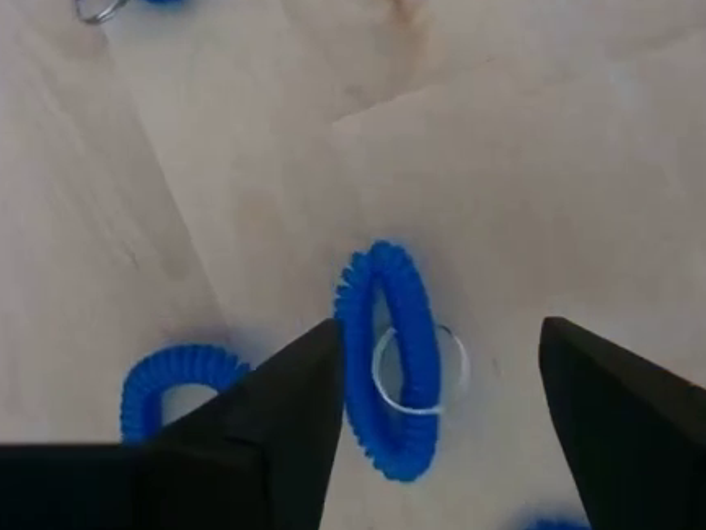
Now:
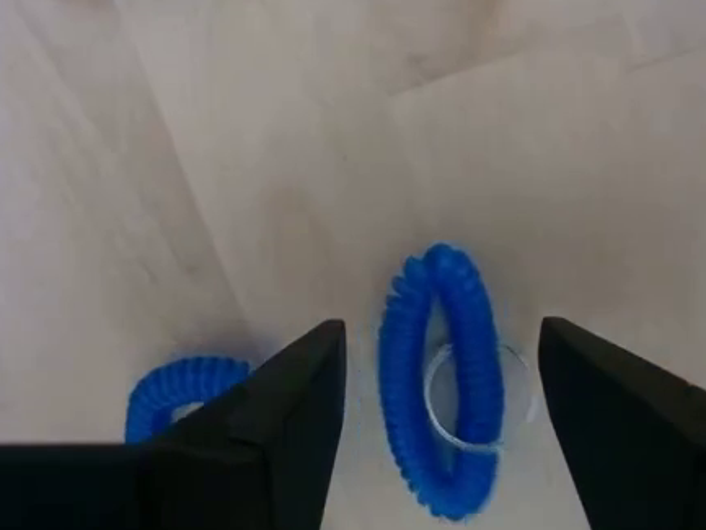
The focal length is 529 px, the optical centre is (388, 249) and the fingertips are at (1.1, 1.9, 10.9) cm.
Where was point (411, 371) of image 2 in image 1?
[362, 350]
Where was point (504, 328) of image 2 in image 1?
[437, 310]
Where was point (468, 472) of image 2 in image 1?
[415, 436]
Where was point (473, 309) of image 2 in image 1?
[410, 294]
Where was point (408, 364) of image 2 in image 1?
[359, 344]
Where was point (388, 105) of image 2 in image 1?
[332, 128]
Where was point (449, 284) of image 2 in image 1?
[389, 274]
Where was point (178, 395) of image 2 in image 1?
[165, 379]
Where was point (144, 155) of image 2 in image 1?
[132, 171]
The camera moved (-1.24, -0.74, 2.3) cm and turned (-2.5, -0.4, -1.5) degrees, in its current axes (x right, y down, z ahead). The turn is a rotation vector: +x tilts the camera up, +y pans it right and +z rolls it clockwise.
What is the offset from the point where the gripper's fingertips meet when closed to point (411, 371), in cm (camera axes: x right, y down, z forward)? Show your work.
Same point in image 1: (362, 350)
Lens distortion: small
Corrected for the turn = (362, 350) rotated by (2.5, 0.4, 1.5) degrees = (364, 326)
Disparity in x = 364 - 411 = -47 px
Pixels from centre = 364 - 388 = -24 px
Depth = (focal length * move right - pixels from centre * move ahead) / disparity = (529 * (-1.24) - (-24) * 2.3) / (-47) = (-655.96 - (-55.2)) / (-47) = -600.76 / (-47) = 12.8 cm
Right of the camera = (x - centre x) * depth / focal length = (411 - 388) * 12.8 / 529 = 0.6 cm
Down from the camera = (y - centre y) * depth / focal length = (371 - 249) * 12.8 / 529 = 3.0 cm
From the fingertips = (right, down, depth) - fingertips = (0.6, 3.0, 12.8) - (1.1, 1.9, 10.9) = (-0.5, 1.1, 1.9) cm
Between the fingers? maybe
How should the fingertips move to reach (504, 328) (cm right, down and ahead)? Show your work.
Same point in image 1: (437, 310)
Lens distortion: small
Corrected for the turn = (437, 310) rotated by (2.5, 0.4, 1.5) degrees = (439, 288)
Disparity in x = 439 - 504 = -65 px
Pixels from centre = 439 - 388 = 51 px
Depth = (focal length * move right - pixels from centre * move ahead) / disparity = (529 * (-1.24) - 51 * 2.3) / (-65) = (-655.96 - 117.3) / (-65) = -773.26 / (-65) = 11.9 cm
Right of the camera = (x - centre x) * depth / focal length = (504 - 388) * 11.9 / 529 = 2.6 cm
Down from the camera = (y - centre y) * depth / focal length = (328 - 249) * 11.9 / 529 = 1.8 cm
From the fingertips = (right, down, depth) - fingertips = (2.6, 1.8, 11.9) - (1.1, 1.9, 10.9) = (1.5, -0.1, 1.0) cm
Between the fingers? maybe
